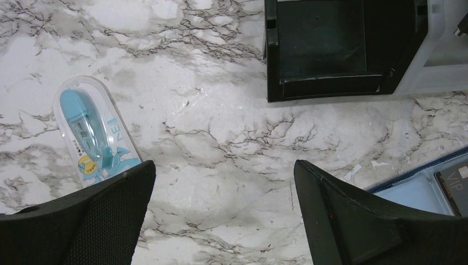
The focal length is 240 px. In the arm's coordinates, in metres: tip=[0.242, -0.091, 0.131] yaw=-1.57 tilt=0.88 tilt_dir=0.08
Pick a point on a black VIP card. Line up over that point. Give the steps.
Black VIP card: at (452, 176)
Going straight down, the gripper lands at: (237, 151)
Offset right in the picture ~ 0.222 m
Offset up in the picture ~ -0.024 m
Picture right, in the arm's axes = (cos(yaw), sin(yaw)) = (cos(-1.57), sin(-1.57)) = (0.001, -1.000)
Picture up, in the arm's axes = (-sin(yaw), cos(yaw)) = (1.000, 0.001)
Move = offset right * picture right + offset up * picture up = 0.222 * (0.001, -1.000) + (-0.024) * (1.000, 0.001) = (-0.024, -0.222) m
Goal = tip + move = (0.242, -0.091) + (-0.024, -0.222) = (0.218, -0.313) m
Length of the move = sqrt((-0.024)**2 + (-0.222)**2) = 0.223 m
Already lined up (within 0.02 m)? 0.223 >= 0.02, so no
